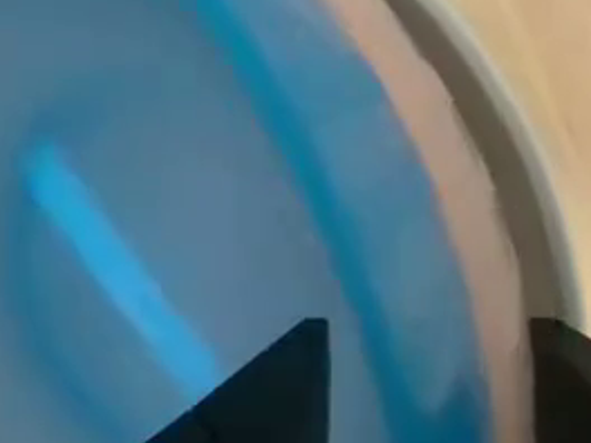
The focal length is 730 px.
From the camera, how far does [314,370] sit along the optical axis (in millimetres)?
89

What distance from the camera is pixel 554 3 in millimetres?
179

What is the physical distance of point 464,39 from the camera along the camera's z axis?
18.6 centimetres

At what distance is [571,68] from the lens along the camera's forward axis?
0.182 m

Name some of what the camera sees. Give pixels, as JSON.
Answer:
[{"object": "thin band", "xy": [493, 298]}]

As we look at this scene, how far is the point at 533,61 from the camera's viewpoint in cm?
18.3

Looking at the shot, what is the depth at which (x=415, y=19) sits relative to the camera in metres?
0.188

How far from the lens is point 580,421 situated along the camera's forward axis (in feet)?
0.264

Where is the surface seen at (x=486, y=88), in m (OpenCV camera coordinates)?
(0.051, -0.035, 0.188)

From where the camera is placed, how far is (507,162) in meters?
0.191
